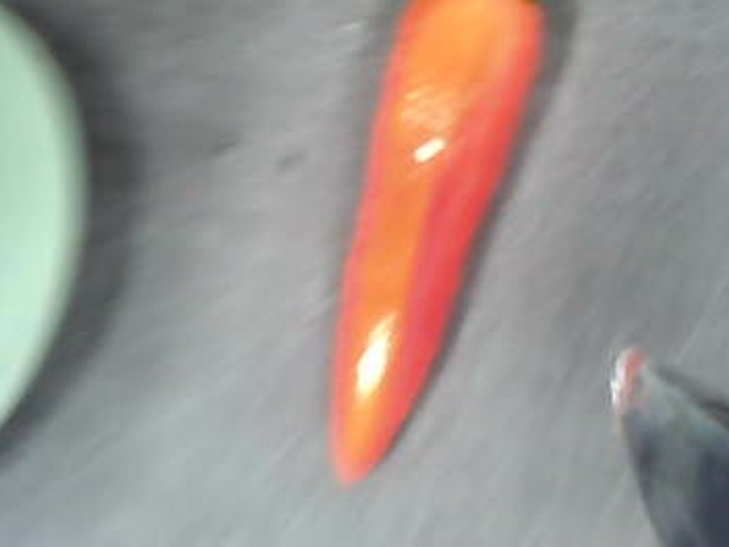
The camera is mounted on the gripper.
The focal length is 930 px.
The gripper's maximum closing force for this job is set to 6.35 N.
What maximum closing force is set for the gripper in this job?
The maximum closing force is set to 6.35 N.

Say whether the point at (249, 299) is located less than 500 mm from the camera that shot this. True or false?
true

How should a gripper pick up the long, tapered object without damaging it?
Close gently across its narrow width near the middle, and avoid squeezing hard, since its surface looks smooth and slippery.

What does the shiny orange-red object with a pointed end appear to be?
It appears to be a vegetable, real or toy, such as a pepper or a carrot.

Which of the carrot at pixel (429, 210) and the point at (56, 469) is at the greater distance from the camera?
the point at (56, 469)

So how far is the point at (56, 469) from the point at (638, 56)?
216 mm

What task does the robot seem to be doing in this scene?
It seems to be getting ready to pick up the item in the middle, perhaps to place it on the round item at the left.

